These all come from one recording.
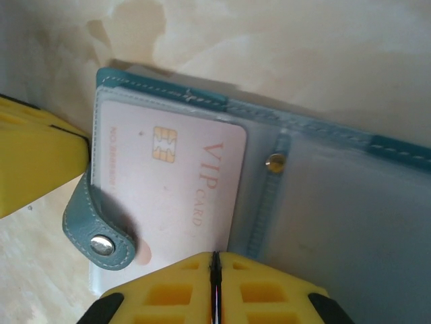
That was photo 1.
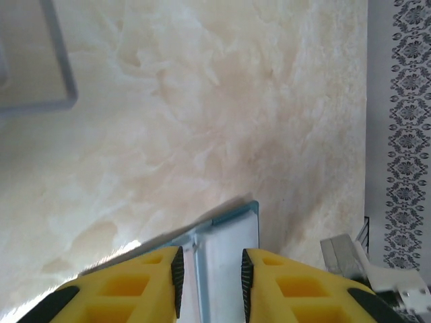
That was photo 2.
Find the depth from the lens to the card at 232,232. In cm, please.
21.5 centimeters
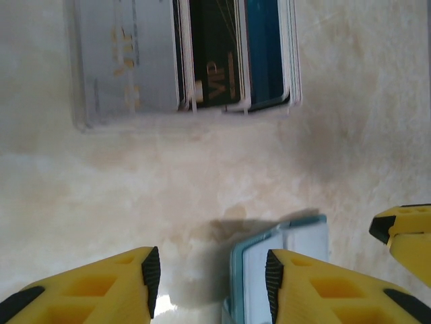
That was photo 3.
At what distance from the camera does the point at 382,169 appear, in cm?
41.6 centimeters
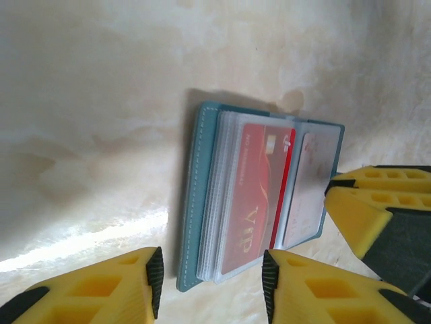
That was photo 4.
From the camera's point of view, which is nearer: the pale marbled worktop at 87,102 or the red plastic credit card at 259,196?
the pale marbled worktop
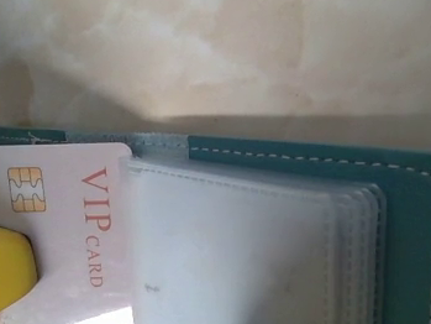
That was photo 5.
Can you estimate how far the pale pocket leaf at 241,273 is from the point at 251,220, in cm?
1.1 centimeters
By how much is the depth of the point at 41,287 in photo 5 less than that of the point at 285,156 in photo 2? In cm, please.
17.4 centimeters
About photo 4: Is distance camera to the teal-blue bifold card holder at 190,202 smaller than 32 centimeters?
yes
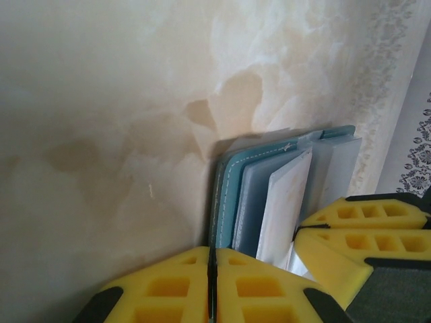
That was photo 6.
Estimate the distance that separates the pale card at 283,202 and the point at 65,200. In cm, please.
8.8 centimeters
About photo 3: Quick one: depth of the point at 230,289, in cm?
20.4 centimeters
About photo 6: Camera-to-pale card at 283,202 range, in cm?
11.6 centimeters
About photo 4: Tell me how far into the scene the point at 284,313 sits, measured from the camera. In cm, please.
6.9 centimeters
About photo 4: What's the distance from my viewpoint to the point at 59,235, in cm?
10.8 centimeters
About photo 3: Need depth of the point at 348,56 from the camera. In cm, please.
35.6 centimeters
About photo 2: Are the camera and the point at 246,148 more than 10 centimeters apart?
yes
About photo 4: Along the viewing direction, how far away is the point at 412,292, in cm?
14.6 centimeters
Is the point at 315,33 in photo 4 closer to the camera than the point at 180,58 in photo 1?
no
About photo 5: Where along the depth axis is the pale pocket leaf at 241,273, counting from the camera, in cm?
8.8 centimeters
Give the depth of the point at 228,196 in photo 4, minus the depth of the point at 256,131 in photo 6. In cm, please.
3.4 centimeters
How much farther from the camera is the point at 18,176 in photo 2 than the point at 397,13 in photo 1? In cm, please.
5.1 centimeters
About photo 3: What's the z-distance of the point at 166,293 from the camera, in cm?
18.8 centimeters
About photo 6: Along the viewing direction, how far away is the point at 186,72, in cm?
6.9 centimeters
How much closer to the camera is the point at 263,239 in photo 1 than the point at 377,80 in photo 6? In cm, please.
17.2 centimeters
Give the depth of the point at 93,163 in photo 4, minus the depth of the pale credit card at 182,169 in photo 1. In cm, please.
2.1 centimeters
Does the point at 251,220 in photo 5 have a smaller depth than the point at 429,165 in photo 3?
yes
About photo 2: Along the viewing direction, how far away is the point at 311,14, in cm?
32.1 centimeters
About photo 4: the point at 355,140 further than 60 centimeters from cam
no
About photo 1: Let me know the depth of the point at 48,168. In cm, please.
10.1 centimeters
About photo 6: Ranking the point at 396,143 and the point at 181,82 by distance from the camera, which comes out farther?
the point at 396,143
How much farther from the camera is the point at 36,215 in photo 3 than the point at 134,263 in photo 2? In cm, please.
6.7 centimeters
